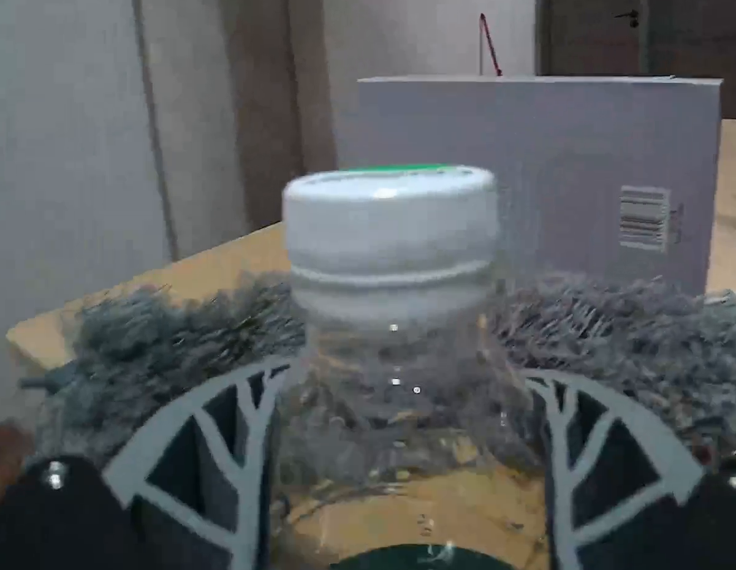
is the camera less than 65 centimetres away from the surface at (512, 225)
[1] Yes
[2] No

1

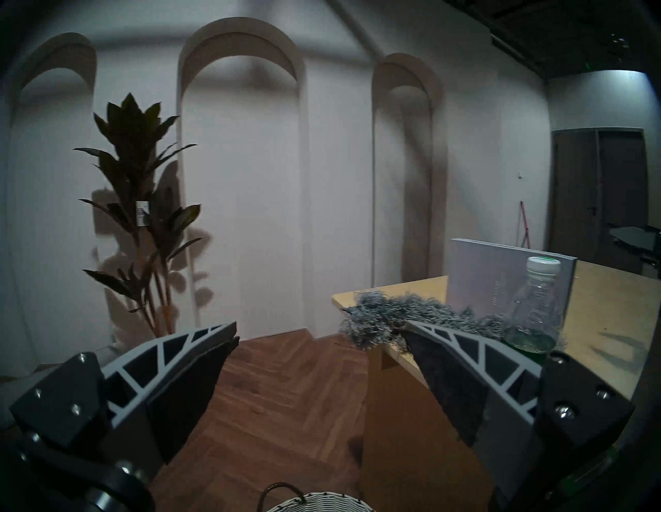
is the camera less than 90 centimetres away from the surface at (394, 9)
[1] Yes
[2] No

2

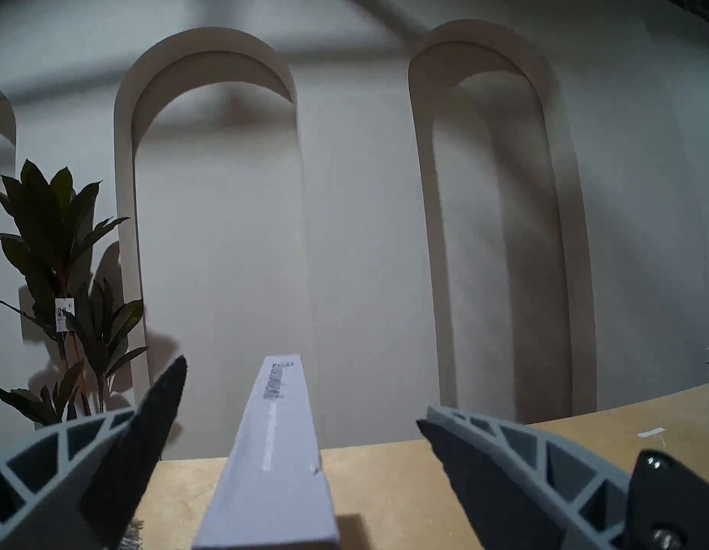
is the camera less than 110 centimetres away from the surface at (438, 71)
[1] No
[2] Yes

1

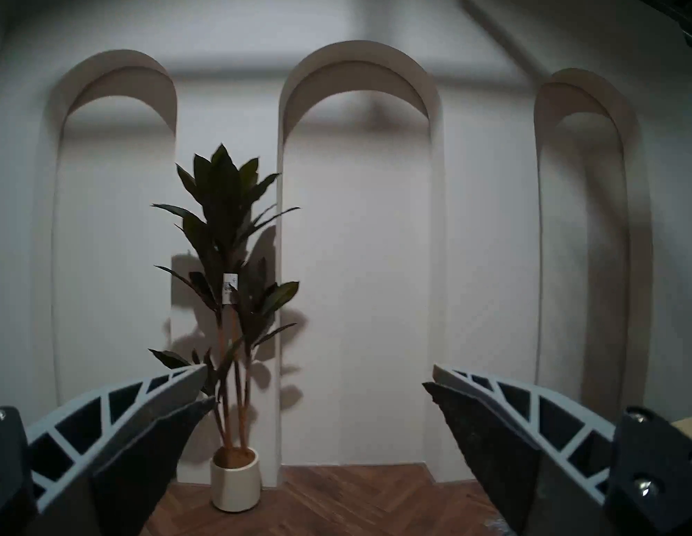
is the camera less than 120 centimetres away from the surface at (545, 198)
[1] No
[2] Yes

1

